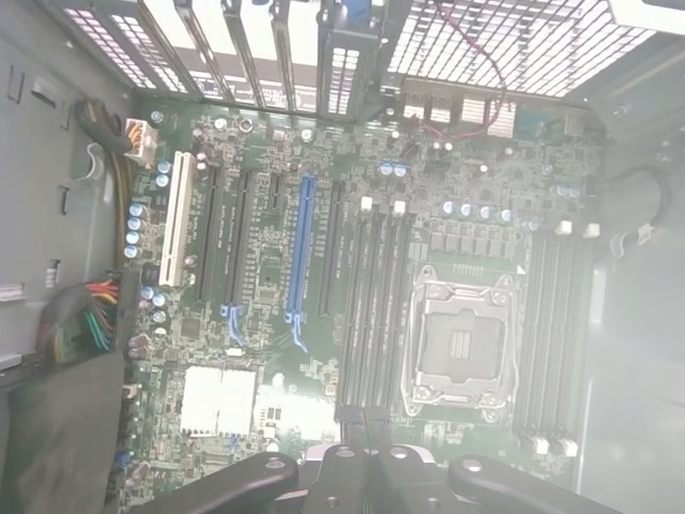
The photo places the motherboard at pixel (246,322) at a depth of 28 centimetres.
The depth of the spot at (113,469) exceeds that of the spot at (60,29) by 7 centimetres.
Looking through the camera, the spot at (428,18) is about 19 centimetres away.
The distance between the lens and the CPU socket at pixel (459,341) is 29 centimetres.
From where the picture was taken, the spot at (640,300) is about 26 centimetres away.
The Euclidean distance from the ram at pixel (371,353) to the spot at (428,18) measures 20 centimetres.
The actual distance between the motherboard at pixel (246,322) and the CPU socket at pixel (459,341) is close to 15 centimetres.
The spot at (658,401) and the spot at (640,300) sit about 6 centimetres from each other.
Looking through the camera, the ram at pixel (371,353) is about 29 centimetres away.
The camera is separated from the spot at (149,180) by 28 centimetres.
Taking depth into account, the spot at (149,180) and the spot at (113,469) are 19 centimetres apart.
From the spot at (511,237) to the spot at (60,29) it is 29 centimetres.
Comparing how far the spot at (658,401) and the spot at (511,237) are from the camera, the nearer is the spot at (658,401).
